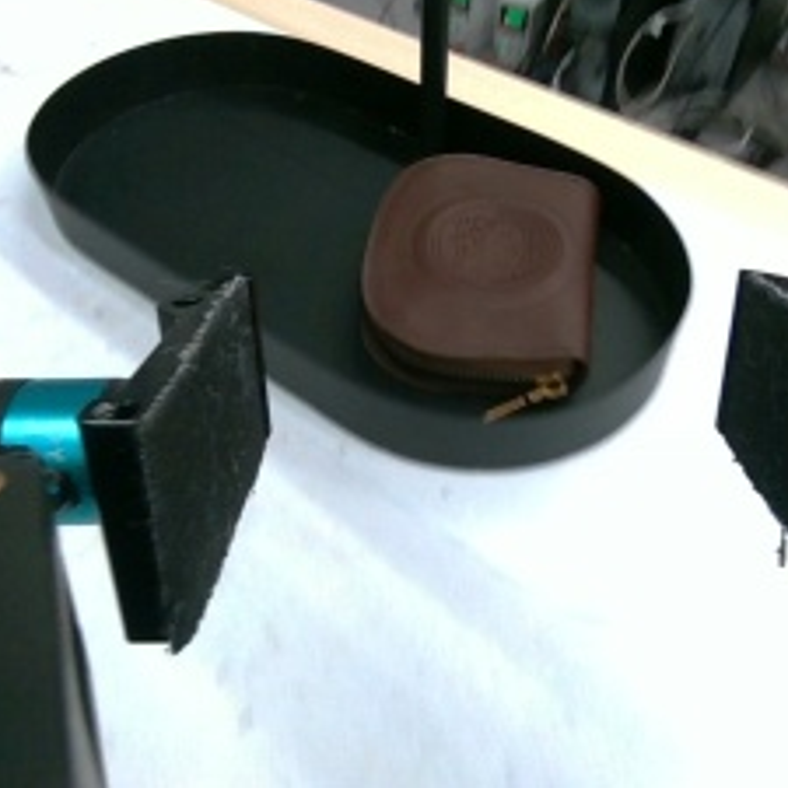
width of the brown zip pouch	8.2 cm
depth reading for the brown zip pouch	27.3 cm
